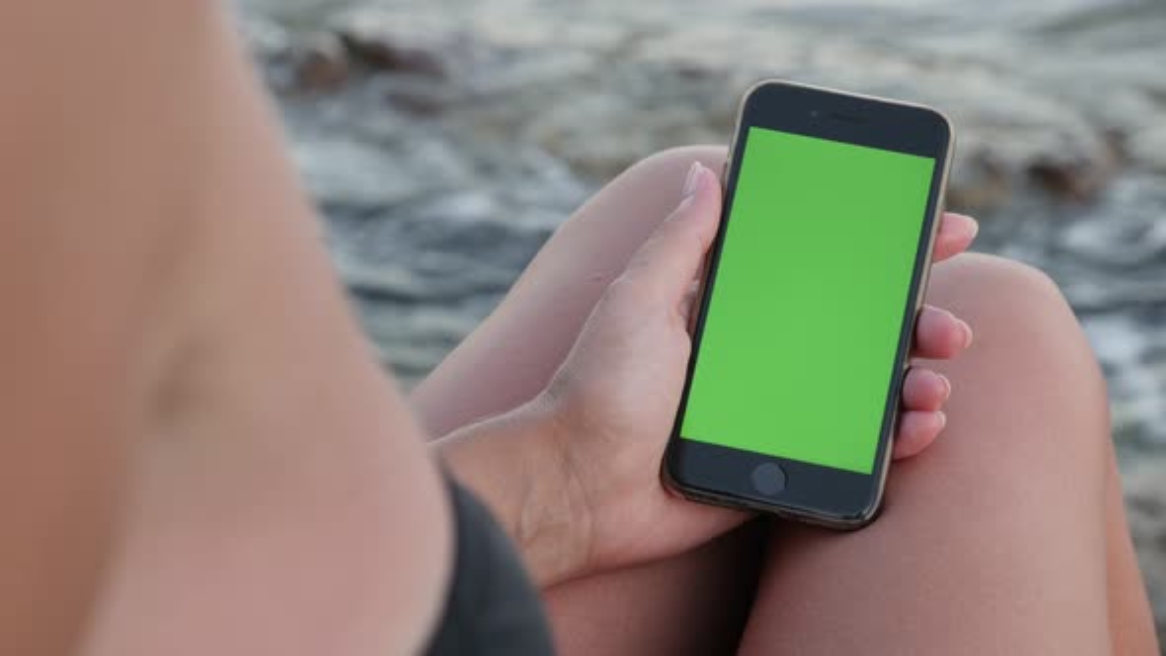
Q: From the camera's point of view, is the smartphone at [809, 303] more than 100 cm away?
A: No.
Q: What depth would a depth sensor at the camera report for the spot at pixel [676, 249]? Round it.
A: Its depth is about 84 cm.
Q: Need depth of the spot at pixel [783, 275] from the camera. Round it.
A: 86 cm or so.
Q: Depth of the spot at pixel [813, 178] from the viewer? Round it.
A: Approximately 87 cm.
Q: Camera-to-spot at pixel [688, 360] range? Round it.
A: That's 85 cm.
